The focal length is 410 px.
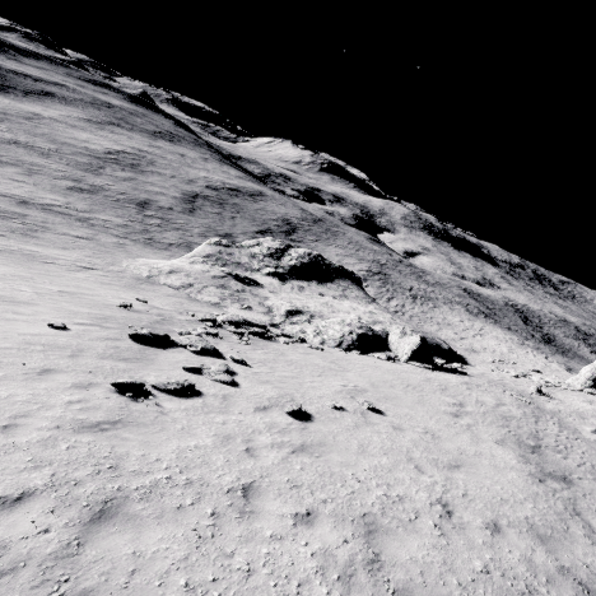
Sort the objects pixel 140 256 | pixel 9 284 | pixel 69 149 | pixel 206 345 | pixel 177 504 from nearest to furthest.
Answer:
pixel 177 504, pixel 206 345, pixel 9 284, pixel 140 256, pixel 69 149

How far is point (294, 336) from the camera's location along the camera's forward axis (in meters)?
23.5

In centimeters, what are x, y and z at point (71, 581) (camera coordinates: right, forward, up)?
(-247, 449, -312)

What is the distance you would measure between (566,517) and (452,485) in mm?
2884

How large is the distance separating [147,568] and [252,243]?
1737 inches

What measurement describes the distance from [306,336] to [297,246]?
47227 millimetres

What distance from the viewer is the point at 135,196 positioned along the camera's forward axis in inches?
2393

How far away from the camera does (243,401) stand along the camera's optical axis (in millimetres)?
10803

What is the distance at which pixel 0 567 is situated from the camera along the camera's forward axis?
4.48m

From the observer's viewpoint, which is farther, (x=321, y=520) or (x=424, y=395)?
(x=424, y=395)

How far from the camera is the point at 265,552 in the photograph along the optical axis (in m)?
5.61

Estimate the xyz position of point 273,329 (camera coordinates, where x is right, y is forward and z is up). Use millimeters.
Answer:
(-1485, 25789, -2036)

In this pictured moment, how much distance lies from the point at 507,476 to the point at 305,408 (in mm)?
5727

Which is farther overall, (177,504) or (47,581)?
(177,504)

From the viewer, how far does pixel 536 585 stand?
6.39 metres

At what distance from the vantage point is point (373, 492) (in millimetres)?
7805

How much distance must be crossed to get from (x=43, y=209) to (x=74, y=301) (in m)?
27.0

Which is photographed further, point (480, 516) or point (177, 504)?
point (480, 516)

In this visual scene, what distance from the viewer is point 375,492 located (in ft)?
25.7

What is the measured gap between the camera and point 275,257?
149 ft

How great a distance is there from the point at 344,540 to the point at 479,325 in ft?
202

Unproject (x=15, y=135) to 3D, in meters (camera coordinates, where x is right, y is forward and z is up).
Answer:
(-43.24, 68.26, 24.79)

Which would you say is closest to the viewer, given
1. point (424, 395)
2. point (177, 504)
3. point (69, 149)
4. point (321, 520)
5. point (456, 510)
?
point (177, 504)
